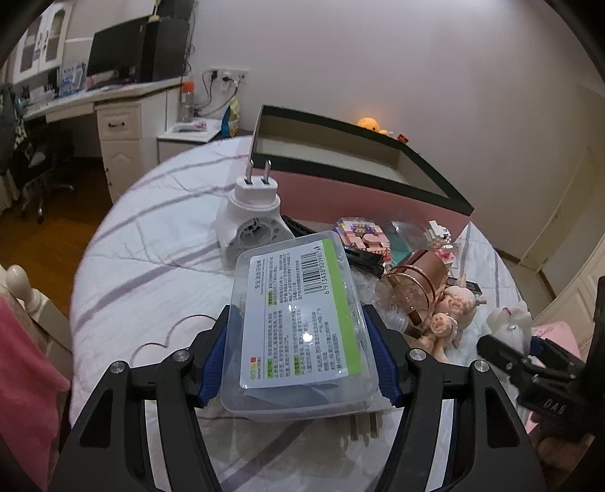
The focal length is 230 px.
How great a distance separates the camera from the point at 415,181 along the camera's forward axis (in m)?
0.358

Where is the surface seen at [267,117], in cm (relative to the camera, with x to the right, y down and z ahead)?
(-4.8, -21.9, 34.3)

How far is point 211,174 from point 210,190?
37mm

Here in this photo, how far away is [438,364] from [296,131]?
393mm

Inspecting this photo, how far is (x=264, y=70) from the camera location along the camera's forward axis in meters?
1.045

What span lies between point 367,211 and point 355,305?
0.153 meters

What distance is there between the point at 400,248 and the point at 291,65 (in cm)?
132.0

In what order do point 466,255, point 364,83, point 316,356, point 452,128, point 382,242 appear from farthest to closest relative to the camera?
point 452,128, point 364,83, point 466,255, point 382,242, point 316,356

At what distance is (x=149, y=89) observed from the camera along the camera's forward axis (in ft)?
2.306

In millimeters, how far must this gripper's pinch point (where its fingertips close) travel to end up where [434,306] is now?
99

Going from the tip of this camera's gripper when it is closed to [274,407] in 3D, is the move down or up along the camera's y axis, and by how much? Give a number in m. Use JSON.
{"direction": "down", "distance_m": 0.020}

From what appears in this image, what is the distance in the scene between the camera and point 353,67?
3.329ft

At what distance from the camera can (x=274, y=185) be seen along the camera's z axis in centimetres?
15.6

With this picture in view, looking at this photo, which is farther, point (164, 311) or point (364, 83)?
point (364, 83)

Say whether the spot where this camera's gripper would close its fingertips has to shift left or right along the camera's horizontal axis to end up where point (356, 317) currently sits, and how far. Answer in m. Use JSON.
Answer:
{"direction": "right", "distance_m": 0.023}

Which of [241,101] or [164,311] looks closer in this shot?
[164,311]

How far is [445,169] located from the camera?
140.2cm

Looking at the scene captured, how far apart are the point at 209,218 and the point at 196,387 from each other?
0.494ft

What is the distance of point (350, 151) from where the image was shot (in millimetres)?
402

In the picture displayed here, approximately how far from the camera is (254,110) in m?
1.213

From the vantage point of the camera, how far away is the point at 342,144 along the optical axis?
1.288ft

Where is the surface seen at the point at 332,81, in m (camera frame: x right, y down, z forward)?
(0.205, -0.964, 1.085)

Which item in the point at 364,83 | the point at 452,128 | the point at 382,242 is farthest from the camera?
the point at 452,128

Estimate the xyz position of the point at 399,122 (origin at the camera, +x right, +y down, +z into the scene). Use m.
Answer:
(0.651, -0.799, 1.224)

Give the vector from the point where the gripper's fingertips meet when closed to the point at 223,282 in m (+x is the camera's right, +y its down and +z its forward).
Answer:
(-0.048, -0.013, 0.017)

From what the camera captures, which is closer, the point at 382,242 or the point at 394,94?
the point at 382,242

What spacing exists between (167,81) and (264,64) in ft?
1.803
